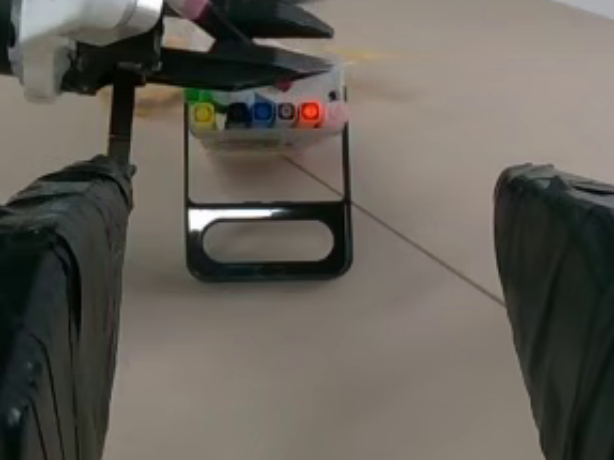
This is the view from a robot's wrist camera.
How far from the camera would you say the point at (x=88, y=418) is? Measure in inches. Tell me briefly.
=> Looking through the camera, the point at (x=88, y=418) is about 3.0 in away.
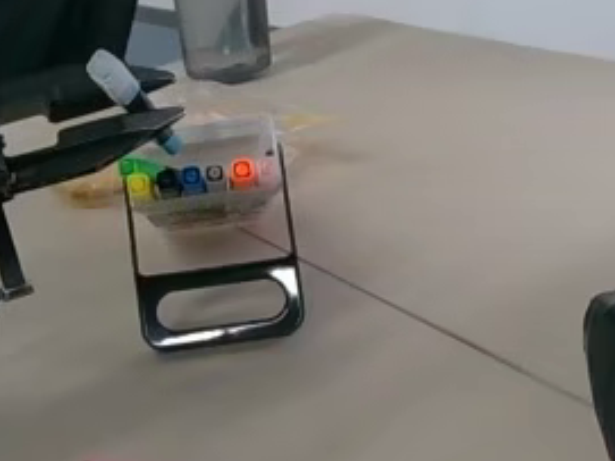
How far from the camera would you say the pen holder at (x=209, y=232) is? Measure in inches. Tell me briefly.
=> Looking through the camera, the pen holder at (x=209, y=232) is about 18.8 in away.
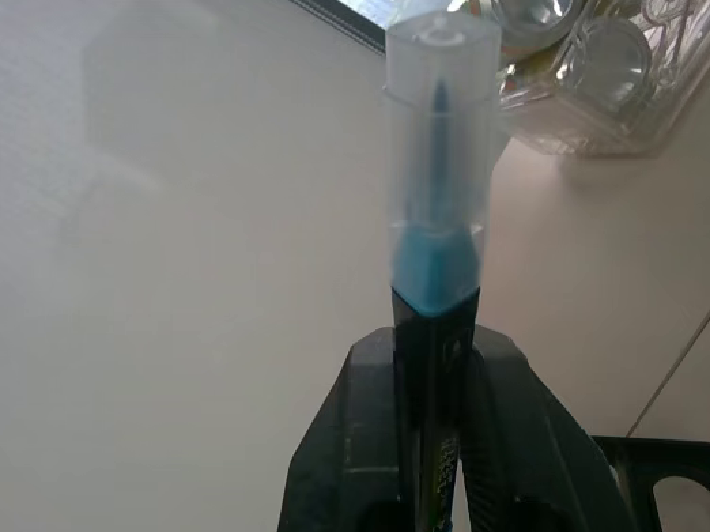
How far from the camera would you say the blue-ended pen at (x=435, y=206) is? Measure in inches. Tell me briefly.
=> Looking through the camera, the blue-ended pen at (x=435, y=206) is about 2.6 in away.
